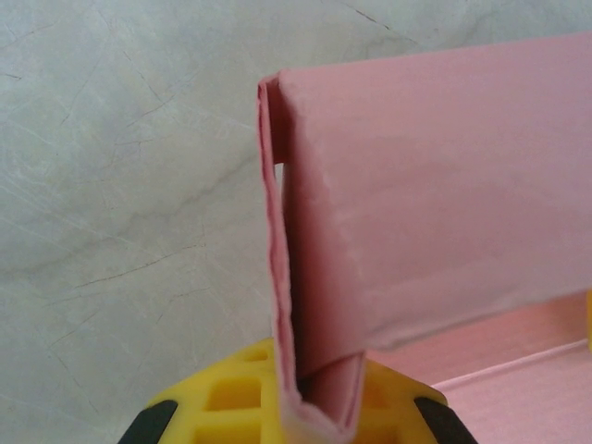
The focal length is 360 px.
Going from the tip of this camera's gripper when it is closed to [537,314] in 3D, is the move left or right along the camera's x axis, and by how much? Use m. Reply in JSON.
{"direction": "right", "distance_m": 0.096}

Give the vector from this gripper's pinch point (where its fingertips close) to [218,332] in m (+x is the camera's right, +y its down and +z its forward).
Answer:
(-0.026, 0.004, 0.036)

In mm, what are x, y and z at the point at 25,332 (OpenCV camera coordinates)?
(-88, 36, 119)

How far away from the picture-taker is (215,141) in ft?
0.465

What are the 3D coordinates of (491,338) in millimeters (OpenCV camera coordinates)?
(77, 44, 139)

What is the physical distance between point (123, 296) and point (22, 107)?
0.079 meters

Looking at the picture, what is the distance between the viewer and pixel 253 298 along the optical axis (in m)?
0.133

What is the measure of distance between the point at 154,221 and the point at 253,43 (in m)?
0.085

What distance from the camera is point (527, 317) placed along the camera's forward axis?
14.0cm

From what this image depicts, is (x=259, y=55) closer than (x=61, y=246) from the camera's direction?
No

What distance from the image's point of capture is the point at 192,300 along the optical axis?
13.0 centimetres

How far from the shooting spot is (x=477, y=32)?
0.174 m

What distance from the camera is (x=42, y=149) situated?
13.0 centimetres

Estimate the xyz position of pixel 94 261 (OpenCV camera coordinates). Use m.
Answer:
(-0.069, 0.013, 0.126)

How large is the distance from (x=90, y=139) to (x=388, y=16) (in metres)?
0.140

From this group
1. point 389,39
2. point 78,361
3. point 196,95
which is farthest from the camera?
point 389,39

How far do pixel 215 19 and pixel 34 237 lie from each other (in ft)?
0.361

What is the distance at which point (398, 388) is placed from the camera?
0.066 m

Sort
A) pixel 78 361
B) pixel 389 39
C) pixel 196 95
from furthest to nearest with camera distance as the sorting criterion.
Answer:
1. pixel 389 39
2. pixel 196 95
3. pixel 78 361

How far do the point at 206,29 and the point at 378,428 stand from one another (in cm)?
15.4

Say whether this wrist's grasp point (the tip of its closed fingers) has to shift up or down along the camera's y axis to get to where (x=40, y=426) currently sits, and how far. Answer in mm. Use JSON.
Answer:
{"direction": "down", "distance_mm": 30}

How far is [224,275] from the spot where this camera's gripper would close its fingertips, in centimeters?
5.0

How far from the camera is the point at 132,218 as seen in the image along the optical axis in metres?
0.131

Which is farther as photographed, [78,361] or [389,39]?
[389,39]

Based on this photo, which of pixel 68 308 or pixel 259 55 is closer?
pixel 68 308

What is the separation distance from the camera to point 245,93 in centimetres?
14.8
